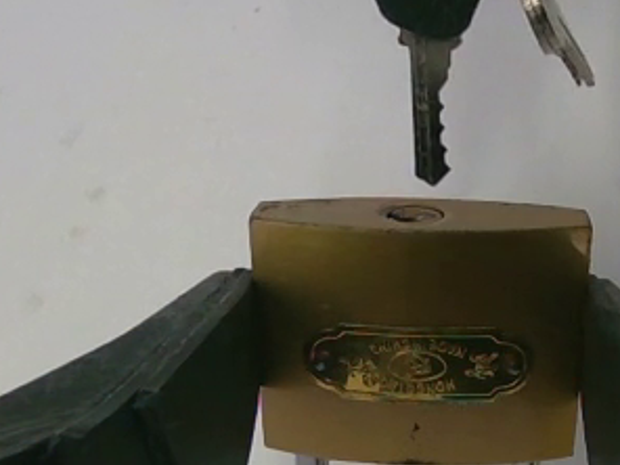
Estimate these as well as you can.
How far away does the point at (40, 264) sit from the point where this was shot? Answer in a sentence. Answer: The image puts the point at (40, 264) at a depth of 0.338 meters.
how much further back is the point at (130, 97) compared to the point at (591, 308)
Answer in a sentence. Answer: The point at (130, 97) is more remote from the camera than the point at (591, 308) by 0.212 meters.
Distance to the point at (55, 116) exceeds distance to the point at (254, 323) by how much? Answer in a sentence. Answer: The point at (55, 116) is farther from the camera than the point at (254, 323) by 0.215 meters.
How far into the scene is the point at (539, 116), counting from the camera? Answer in a sentence. Answer: The camera depth at the point at (539, 116) is 0.245 meters.
The point at (300, 109) — depth? Answer in a sentence. Answer: From the look of it, the point at (300, 109) is 0.291 meters from the camera.
Kindly provide the distance between the point at (254, 323) and the point at (40, 264). Answer in a sentence. Answer: The estimated distance from the point at (40, 264) to the point at (254, 323) is 0.219 meters.
